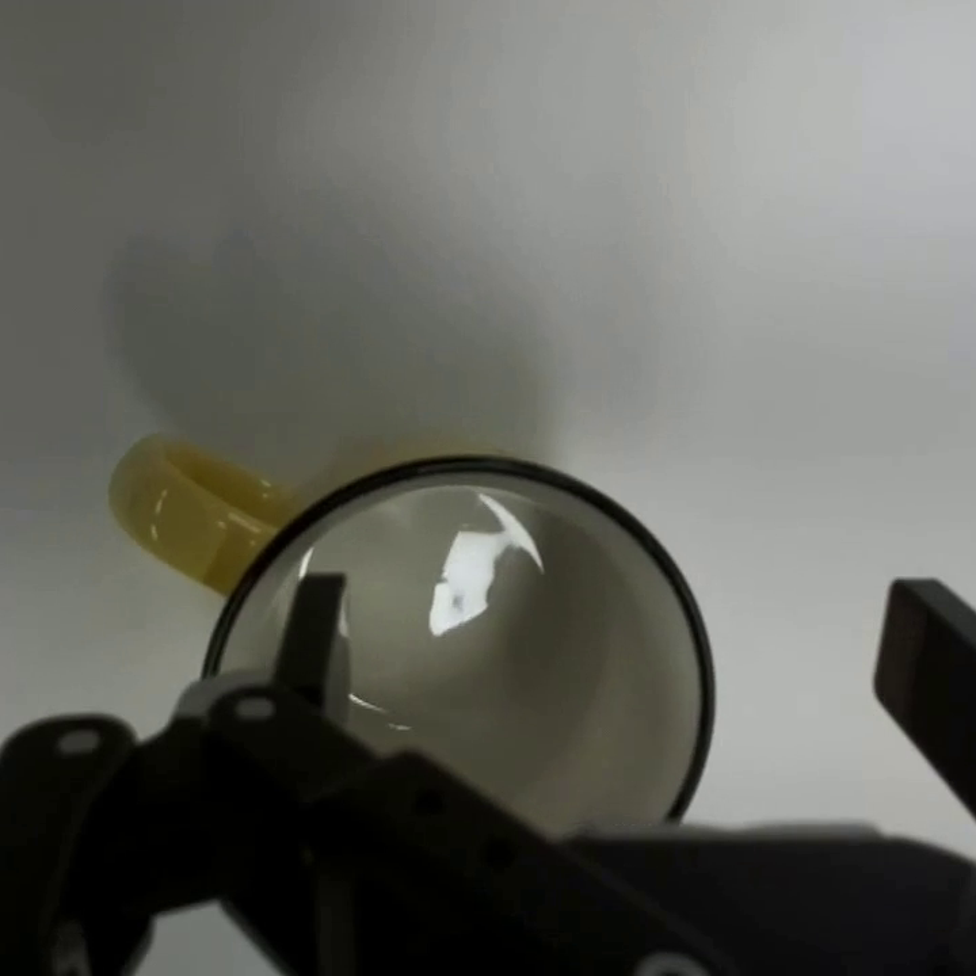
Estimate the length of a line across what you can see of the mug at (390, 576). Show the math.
Actual span: about 12.6 cm
Edge pixels: (124, 455), (711, 724)
Span in pixels = sqrt((711 - 124)^2 + (724 - 455)^2) = 646 px
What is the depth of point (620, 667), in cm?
22.5
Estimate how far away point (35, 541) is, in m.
0.248
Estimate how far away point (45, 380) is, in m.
0.241
